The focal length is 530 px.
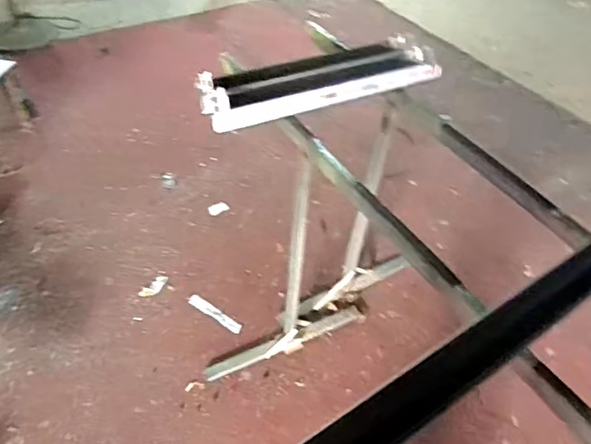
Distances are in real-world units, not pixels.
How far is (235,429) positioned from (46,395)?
642 mm

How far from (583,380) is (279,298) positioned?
1145mm

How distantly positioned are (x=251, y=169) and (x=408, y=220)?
2.743 feet

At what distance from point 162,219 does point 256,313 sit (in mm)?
706

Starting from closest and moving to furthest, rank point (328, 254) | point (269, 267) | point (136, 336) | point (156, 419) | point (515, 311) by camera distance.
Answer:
point (515, 311) → point (156, 419) → point (136, 336) → point (269, 267) → point (328, 254)

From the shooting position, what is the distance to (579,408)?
811mm

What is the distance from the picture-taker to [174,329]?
75.90 inches

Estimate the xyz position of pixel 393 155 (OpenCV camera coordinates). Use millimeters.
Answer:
(492, -334, 2743)

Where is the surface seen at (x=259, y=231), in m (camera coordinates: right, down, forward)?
(-0.160, 0.041, 2.337)

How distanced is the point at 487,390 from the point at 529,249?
36.01 inches

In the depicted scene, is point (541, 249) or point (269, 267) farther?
point (541, 249)

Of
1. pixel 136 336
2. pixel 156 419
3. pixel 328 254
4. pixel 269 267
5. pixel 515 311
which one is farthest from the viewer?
pixel 328 254

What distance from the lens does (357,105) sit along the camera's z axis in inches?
109.12

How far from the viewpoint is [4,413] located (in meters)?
1.665

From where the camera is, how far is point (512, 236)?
2.535m

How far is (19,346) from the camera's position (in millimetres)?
1907

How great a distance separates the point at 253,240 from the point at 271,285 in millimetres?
267

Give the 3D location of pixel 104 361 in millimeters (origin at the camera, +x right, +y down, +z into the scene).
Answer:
(-670, 489, 1833)

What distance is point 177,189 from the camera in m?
2.659

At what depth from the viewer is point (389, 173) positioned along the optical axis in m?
2.781

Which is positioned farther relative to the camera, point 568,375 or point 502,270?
point 502,270

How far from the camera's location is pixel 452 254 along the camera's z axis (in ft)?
8.820

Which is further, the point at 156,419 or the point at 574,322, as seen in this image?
the point at 574,322
